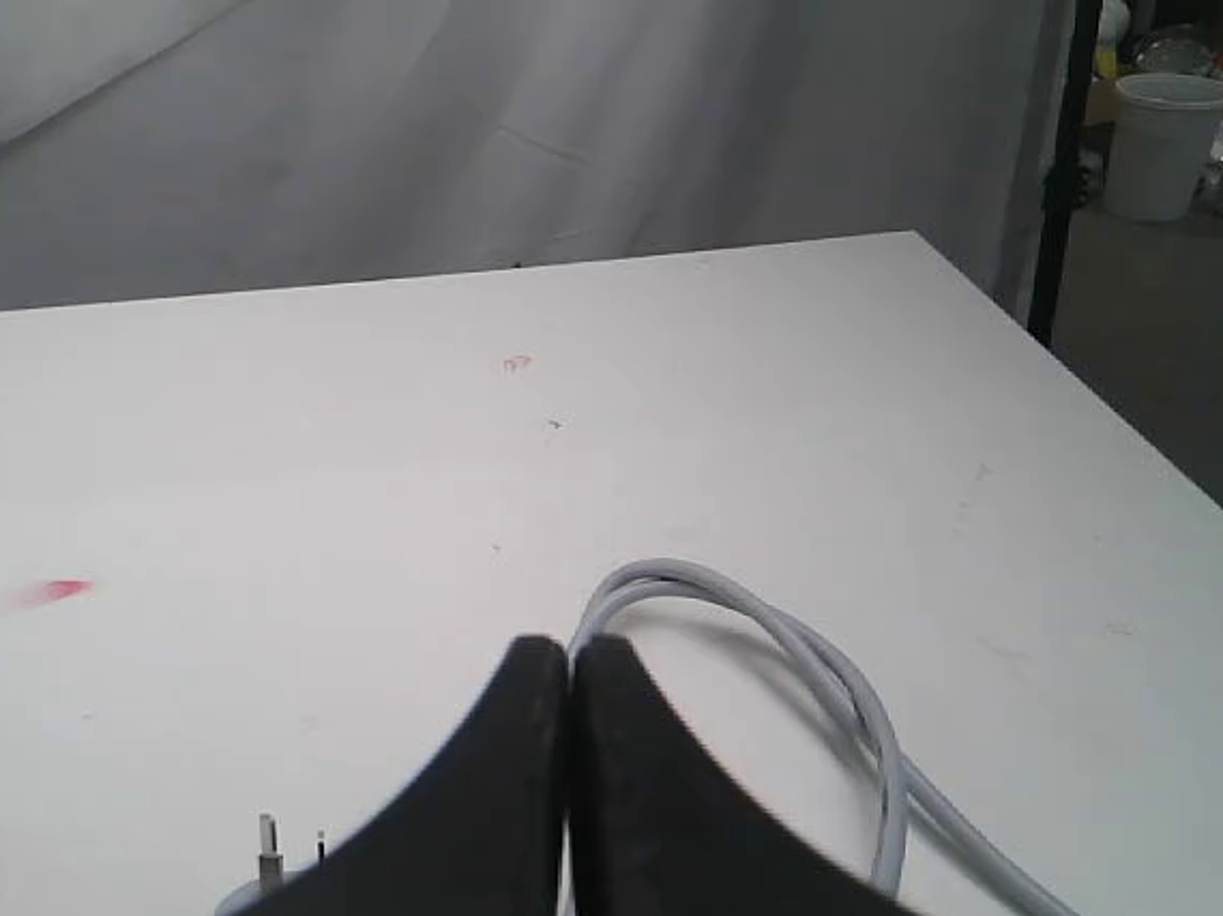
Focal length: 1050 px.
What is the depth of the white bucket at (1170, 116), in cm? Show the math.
Real size ≈ 34.4 cm
Opposite edges: (1162, 220), (1176, 75)
Size in the image = √((1176 - 1162)² + (220 - 75)²) = 146 px
Depth = focal length · real size / size in the image = 1050 · 34.4 / 146 = 247.4 cm
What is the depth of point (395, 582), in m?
0.420
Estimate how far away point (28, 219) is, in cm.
89.0
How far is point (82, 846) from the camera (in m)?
0.323
